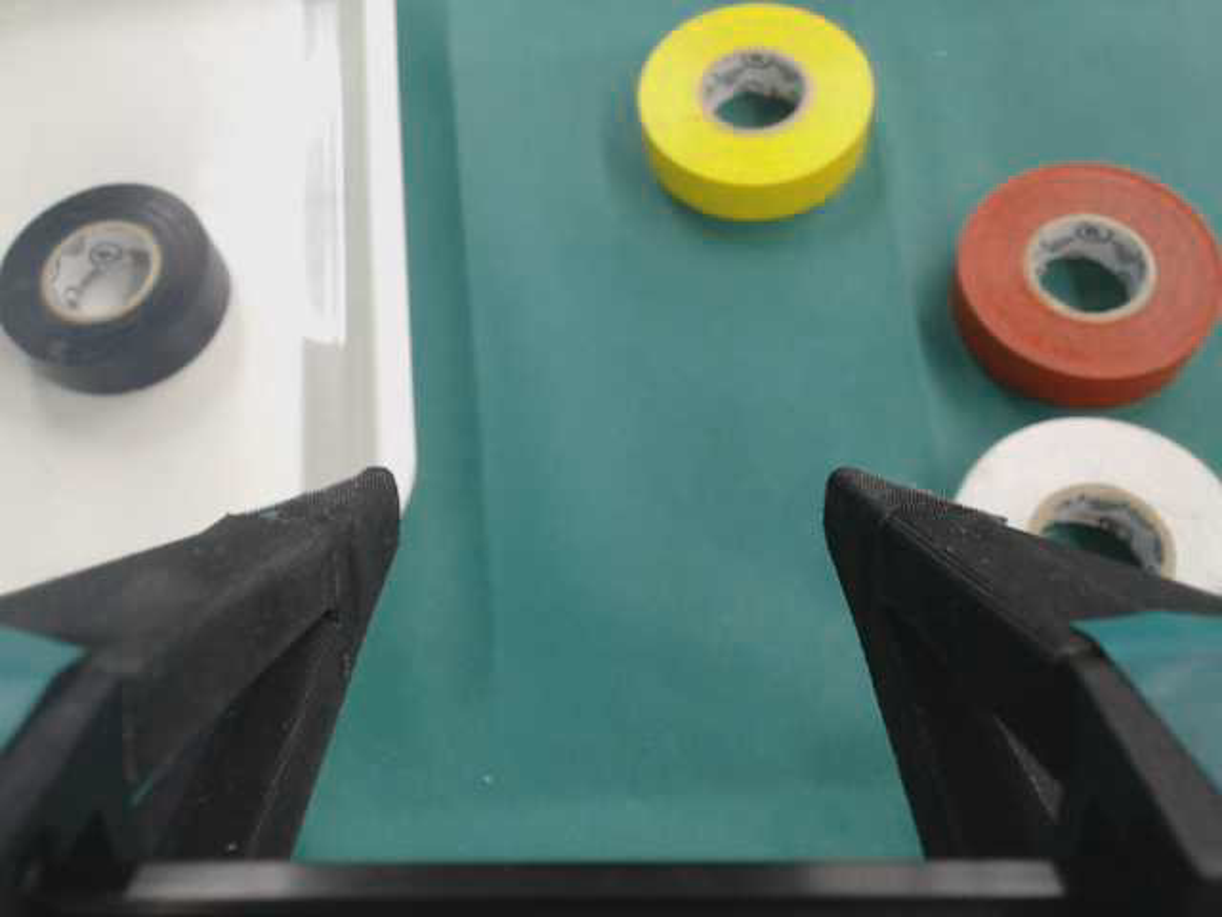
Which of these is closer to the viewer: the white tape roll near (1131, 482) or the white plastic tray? The white tape roll
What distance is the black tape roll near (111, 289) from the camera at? 39.2 cm
